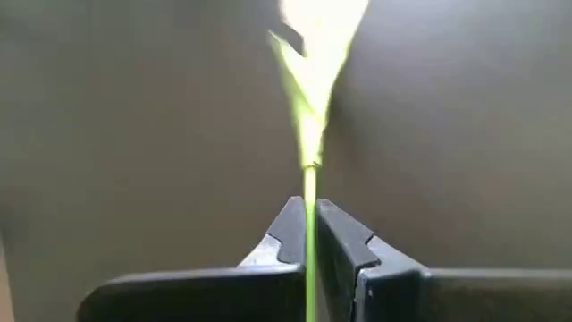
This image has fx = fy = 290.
Operator: Camera-to-pixel (x=445, y=116) range?
a. 160 millimetres
b. 109 millimetres
Robot: a
Operator: camera to pixel (x=516, y=78) distance pls
a. 151 millimetres
b. 274 millimetres
c. 83 millimetres
d. 496 millimetres
Robot: a
Operator: So how far away from us is pixel (x=201, y=118) in this picture?
a. 116 millimetres
b. 222 millimetres
Robot: b
Operator: Which is closer: pixel (x=466, y=290), pixel (x=74, y=103)?
a. pixel (x=466, y=290)
b. pixel (x=74, y=103)
Robot: a
Operator: Which one is deeper in the image, pixel (x=32, y=234) or pixel (x=419, y=156)?
a. pixel (x=32, y=234)
b. pixel (x=419, y=156)
Robot: a
Operator: For the log: distance between pixel (x=445, y=116) and pixel (x=419, y=156)?
a. 26 millimetres
b. 7 millimetres
c. 4 millimetres
d. 14 millimetres
Robot: a
